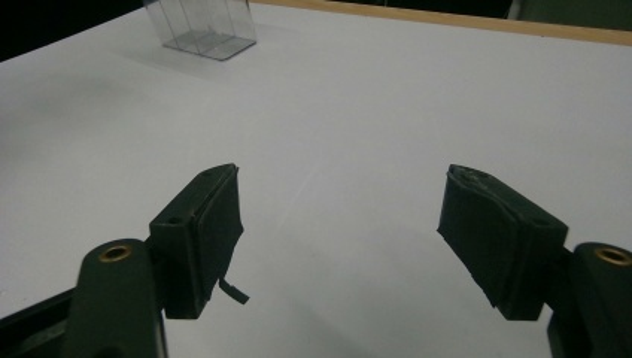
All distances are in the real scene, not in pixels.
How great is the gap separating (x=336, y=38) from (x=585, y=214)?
11.87 inches

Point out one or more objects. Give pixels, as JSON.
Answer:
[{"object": "clear box", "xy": [203, 24]}]

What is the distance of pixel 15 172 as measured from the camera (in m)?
0.259

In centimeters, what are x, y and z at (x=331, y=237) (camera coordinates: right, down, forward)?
(1.0, 3.3, 18.3)

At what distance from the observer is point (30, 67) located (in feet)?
1.352

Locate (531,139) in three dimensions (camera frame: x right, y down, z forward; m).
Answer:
(0.147, -0.027, 0.218)

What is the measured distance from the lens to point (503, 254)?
0.076 m

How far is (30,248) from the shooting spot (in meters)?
0.201

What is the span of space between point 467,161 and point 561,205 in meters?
0.056

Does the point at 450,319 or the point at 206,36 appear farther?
the point at 206,36

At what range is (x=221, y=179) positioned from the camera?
90mm

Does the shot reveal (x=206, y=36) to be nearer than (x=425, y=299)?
No

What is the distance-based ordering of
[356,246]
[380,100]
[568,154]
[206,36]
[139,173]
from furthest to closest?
[206,36]
[380,100]
[139,173]
[568,154]
[356,246]

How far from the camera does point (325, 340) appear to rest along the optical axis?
0.145m

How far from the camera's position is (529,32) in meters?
0.367

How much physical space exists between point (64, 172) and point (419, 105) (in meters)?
0.287

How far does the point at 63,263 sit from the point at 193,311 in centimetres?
16.9

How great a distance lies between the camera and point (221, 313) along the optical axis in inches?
6.24
